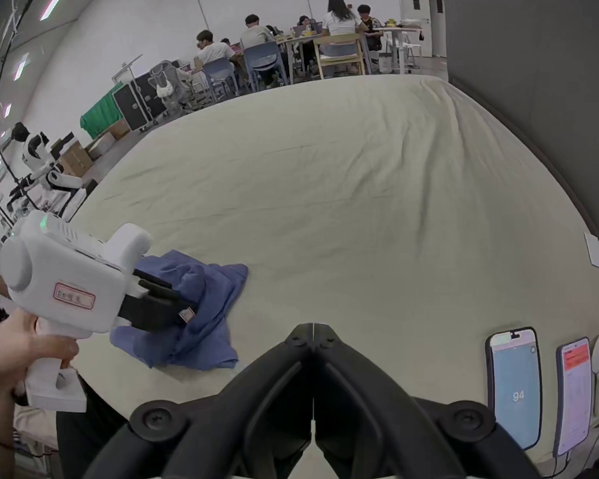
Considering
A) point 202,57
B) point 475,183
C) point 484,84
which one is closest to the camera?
point 475,183

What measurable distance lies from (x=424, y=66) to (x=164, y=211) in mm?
4893

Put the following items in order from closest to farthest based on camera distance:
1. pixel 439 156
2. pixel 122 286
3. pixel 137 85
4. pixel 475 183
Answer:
pixel 122 286
pixel 475 183
pixel 439 156
pixel 137 85

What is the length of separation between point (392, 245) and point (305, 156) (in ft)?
1.032

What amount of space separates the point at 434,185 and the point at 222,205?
0.427m

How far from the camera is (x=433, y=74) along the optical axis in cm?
259.8

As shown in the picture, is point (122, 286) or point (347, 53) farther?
point (347, 53)

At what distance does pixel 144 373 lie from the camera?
264 millimetres

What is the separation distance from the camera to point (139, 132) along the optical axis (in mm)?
4502

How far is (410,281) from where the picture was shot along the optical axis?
26.9cm

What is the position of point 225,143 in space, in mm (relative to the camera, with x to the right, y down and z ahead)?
(-254, -323, 696)

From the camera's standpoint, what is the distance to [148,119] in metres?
3.938

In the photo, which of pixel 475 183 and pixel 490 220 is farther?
pixel 475 183

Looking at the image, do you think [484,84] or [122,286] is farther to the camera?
[484,84]

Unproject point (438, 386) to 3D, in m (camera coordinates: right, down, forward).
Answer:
(0.149, 0.163, 0.181)

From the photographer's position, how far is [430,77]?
0.821 meters

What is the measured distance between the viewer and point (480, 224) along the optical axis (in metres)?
0.286

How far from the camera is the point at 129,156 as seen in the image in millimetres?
1094

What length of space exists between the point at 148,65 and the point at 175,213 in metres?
7.679

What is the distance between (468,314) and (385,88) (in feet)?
2.990

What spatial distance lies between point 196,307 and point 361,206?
11.73 inches

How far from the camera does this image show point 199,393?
0.237m

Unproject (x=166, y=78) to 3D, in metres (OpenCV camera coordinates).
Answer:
(-2.085, -2.420, 2.491)
